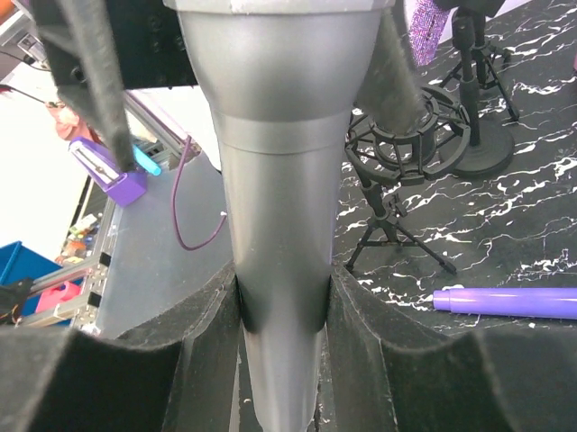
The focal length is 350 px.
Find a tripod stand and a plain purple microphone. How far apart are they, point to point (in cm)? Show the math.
Tripod stand: pixel (483, 51), depth: about 55.8 cm
Plain purple microphone: pixel (509, 301), depth: about 41.3 cm
Offset in the image plane: about 36.9 cm
Depth offset = 55.8 - 41.3 = 14.5 cm
Straight-line distance = sqrt(offset in the image plane^2 + depth offset^2) = sqrt(36.9^2 + 14.5^2) = 39.6 cm
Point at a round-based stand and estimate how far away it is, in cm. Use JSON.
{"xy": [485, 159], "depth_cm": 54.2}
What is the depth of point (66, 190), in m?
2.521
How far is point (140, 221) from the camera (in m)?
0.915
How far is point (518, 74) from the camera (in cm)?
61.7
